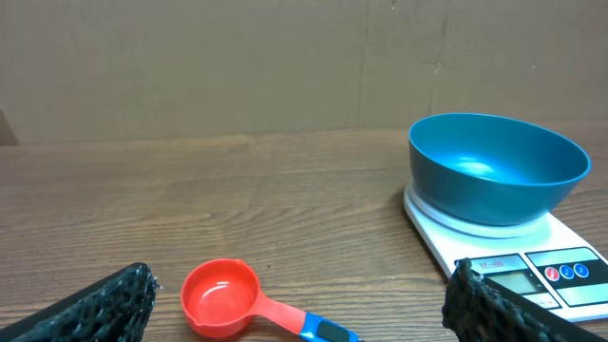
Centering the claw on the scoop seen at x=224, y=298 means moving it 2.7 inches to the left and 5.7 inches down.
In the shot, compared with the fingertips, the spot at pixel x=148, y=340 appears lower.
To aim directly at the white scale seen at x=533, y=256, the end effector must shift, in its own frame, down.
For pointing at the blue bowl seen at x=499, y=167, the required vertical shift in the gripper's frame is down.
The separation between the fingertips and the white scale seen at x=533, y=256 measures 11.7 inches.
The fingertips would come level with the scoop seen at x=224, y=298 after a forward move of 4.8 inches.
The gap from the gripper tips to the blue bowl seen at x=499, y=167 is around 14.8 inches.
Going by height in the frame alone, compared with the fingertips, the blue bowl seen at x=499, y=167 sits higher.
